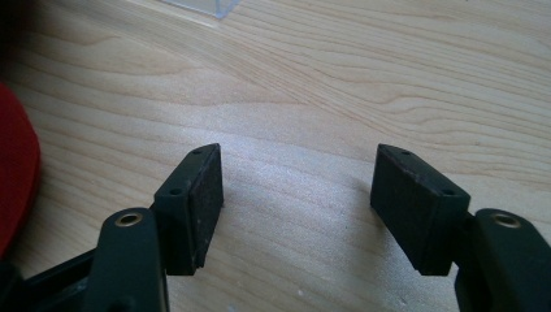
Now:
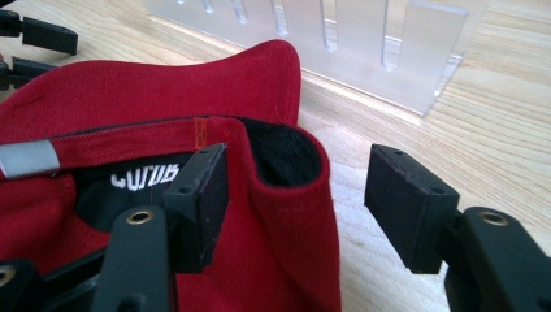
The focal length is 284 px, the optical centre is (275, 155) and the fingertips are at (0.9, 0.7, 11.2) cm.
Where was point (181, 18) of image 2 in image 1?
out of view
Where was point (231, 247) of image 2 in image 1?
out of view
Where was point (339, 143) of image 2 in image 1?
[124, 53]
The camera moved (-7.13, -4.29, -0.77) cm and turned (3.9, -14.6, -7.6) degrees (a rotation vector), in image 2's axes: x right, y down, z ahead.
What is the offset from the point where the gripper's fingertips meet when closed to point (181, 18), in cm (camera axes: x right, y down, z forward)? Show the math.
Match in image 1: out of view, so can't triangulate
Depth ≈ 27.0 cm
Right of the camera = (x - centre x) * depth / focal length = (181 - 275) * 27.0 / 284 = -8.9 cm
Down from the camera = (y - centre y) * depth / focal length = (18 - 155) * 27.0 / 284 = -13.0 cm
Offset = (right, down, depth) - fingertips = (-8.9, -13.0, 27.0) - (0.9, 0.7, 11.2) = (-9.8, -13.7, 15.8) cm
Between the fingers? no
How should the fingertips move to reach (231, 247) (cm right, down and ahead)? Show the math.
Match in image 1: out of view, so can't triangulate
Depth ≈ 12.5 cm
Right of the camera = (x - centre x) * depth / focal length = (231 - 275) * 12.5 / 284 = -1.9 cm
Down from the camera = (y - centre y) * depth / focal length = (247 - 155) * 12.5 / 284 = 4.0 cm
Offset = (right, down, depth) - fingertips = (-1.9, 4.0, 12.5) - (0.9, 0.7, 11.2) = (-2.8, 3.3, 1.3) cm
Between the fingers? no
